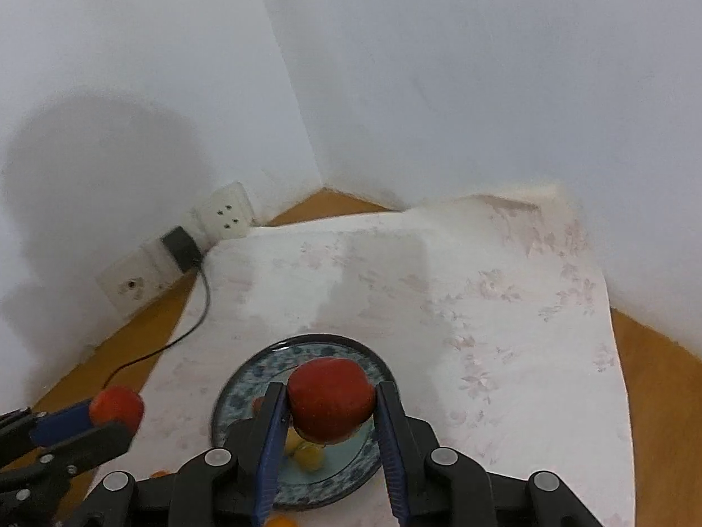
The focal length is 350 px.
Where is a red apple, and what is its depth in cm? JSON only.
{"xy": [330, 395], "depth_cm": 11.1}
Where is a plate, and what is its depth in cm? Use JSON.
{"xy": [244, 376], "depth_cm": 33.9}
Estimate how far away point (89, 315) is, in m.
0.442
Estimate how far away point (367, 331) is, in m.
0.363
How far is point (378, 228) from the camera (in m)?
0.466
